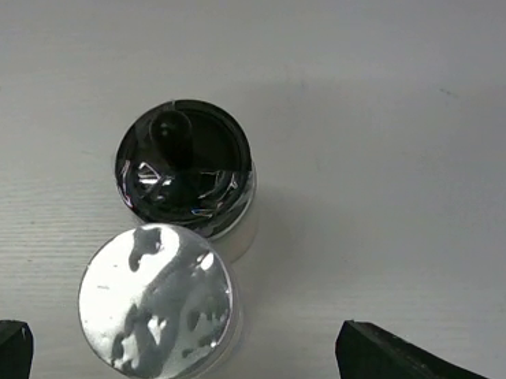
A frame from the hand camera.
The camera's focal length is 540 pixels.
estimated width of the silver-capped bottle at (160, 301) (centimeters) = 5.6
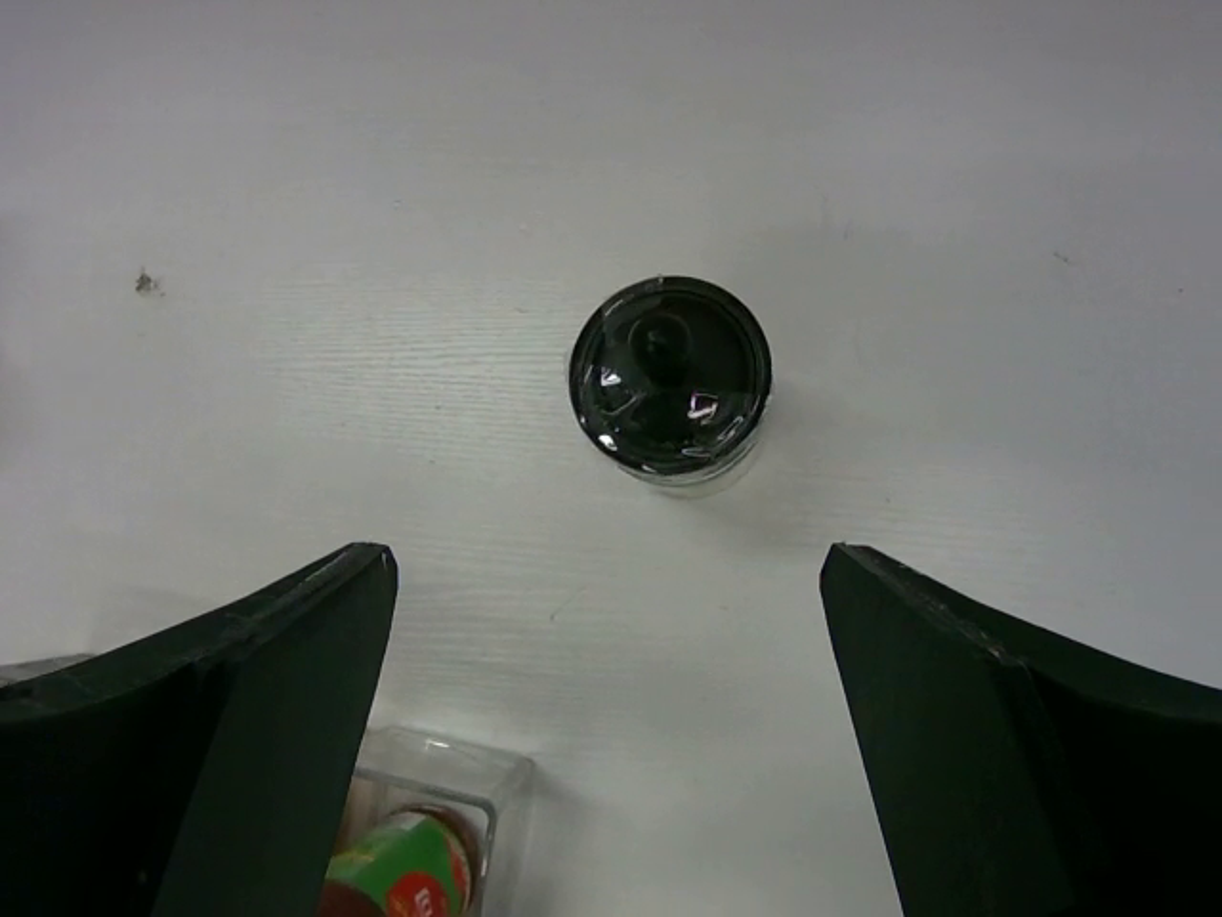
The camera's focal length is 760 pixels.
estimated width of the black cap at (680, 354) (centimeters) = 6.0
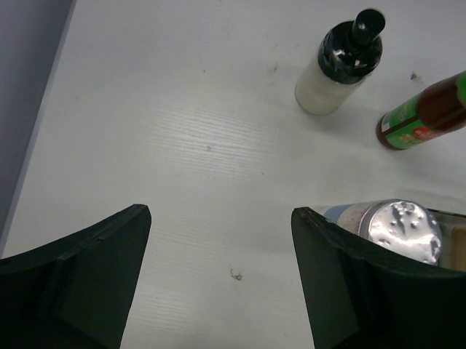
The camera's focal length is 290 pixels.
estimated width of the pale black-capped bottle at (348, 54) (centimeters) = 5.4
